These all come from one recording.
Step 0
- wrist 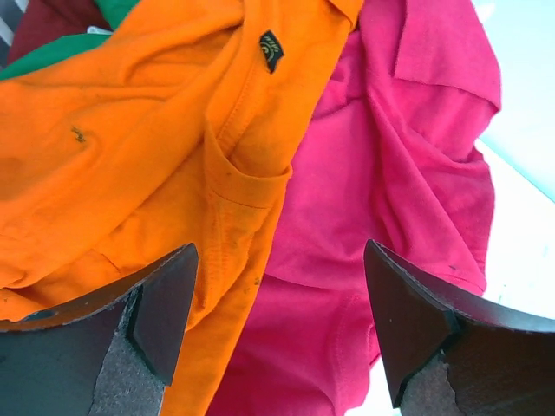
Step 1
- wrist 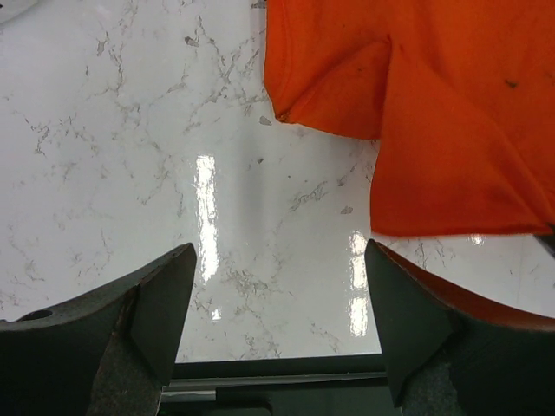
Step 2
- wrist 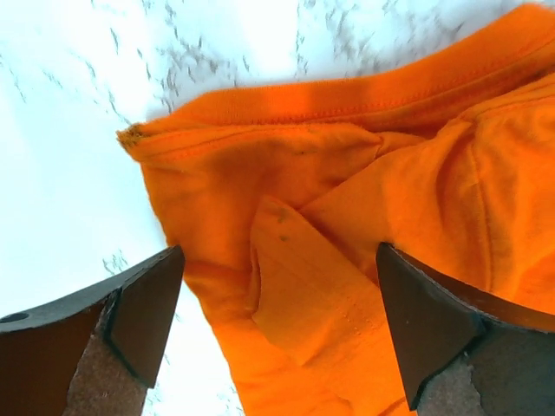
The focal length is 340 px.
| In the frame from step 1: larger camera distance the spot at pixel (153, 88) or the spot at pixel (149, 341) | The spot at pixel (153, 88) |
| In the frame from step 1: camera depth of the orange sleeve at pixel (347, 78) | 10.7 inches |
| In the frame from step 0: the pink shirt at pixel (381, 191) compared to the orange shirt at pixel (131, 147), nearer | The orange shirt |
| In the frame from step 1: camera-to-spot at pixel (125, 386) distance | 3.3 inches |
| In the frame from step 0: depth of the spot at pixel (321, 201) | 8.8 inches |
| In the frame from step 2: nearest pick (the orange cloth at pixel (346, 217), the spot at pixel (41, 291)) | The orange cloth at pixel (346, 217) |
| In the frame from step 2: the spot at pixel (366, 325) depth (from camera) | 5.8 inches |
